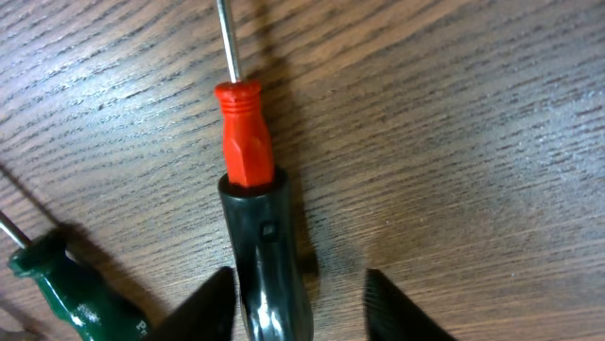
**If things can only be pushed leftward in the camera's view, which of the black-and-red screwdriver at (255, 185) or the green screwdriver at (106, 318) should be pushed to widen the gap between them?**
the green screwdriver

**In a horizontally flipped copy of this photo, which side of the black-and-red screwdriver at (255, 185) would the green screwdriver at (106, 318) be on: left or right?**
right

